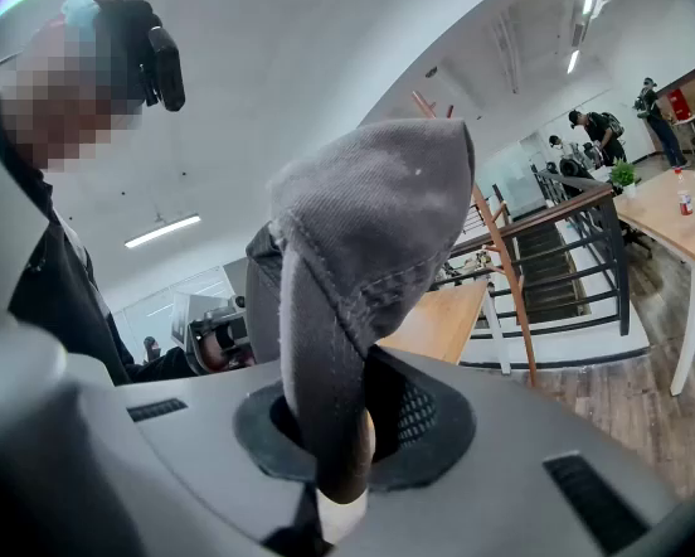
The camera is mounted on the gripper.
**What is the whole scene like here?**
This is a wide-angle view of a white-walled room with wood-look flooring and ceiling lights. A grey cap is held up in the middle, and a person wearing dark clothes and head-mounted gear is on the left. Behind them are wooden tables, a stairwell with a railing, and a few people in the distance.

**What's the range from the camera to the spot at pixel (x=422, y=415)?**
2.6 in

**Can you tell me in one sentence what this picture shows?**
A gripper holds up a grey cap in a bright indoor room, with a person close by on the left and others working in the background.

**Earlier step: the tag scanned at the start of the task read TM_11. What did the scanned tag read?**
The scanned tag read TM_11.

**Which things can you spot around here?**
grey cap, people, wooden tables, stair railing, wooden stand, bottle, green plant, ceiling lights

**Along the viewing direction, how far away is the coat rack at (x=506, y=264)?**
21.0 in

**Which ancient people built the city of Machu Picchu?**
Machu Picchu was built by the Inca.

